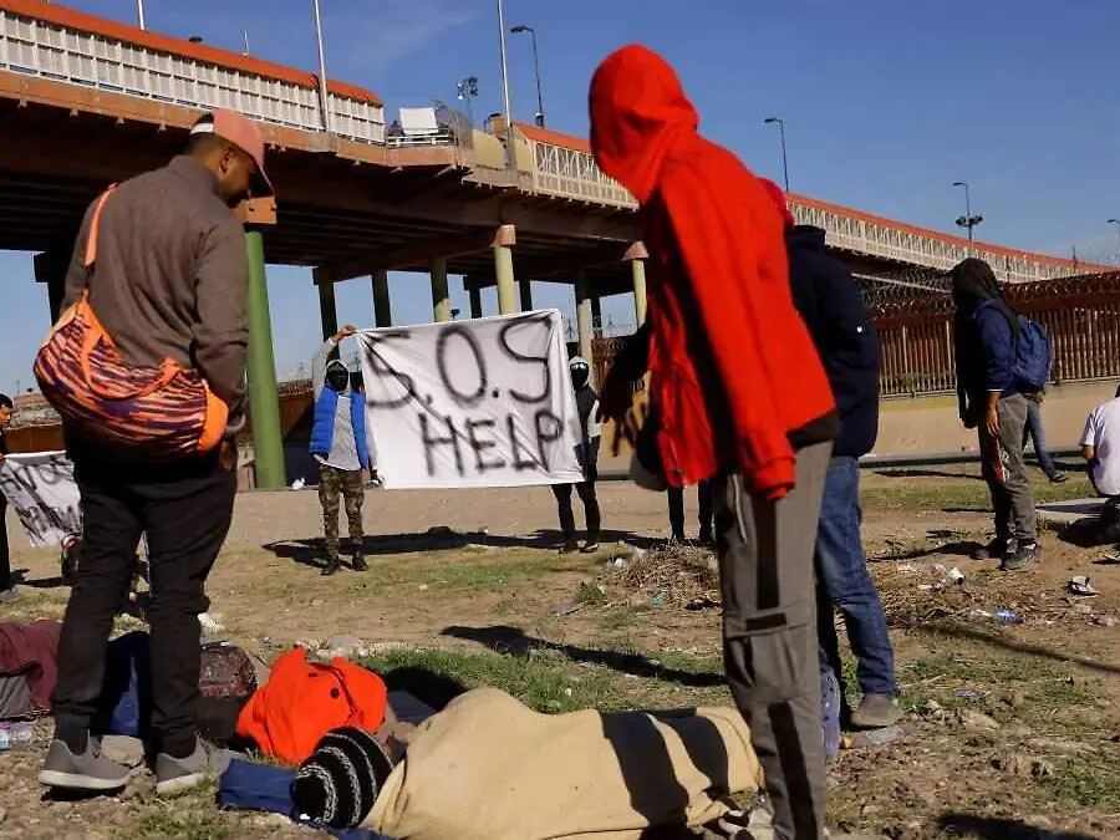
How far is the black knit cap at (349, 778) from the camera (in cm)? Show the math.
Endpoints: (364, 730), (312, 826)
True size ≈ 31.0 cm
Size in the image = √((364 - 312)² + (826 - 730)²) = 109 px
Focal length ≈ 1190 px
Depth = focal length × true size / size in the image = 1190 × 31.0 / 109 = 338.4 cm
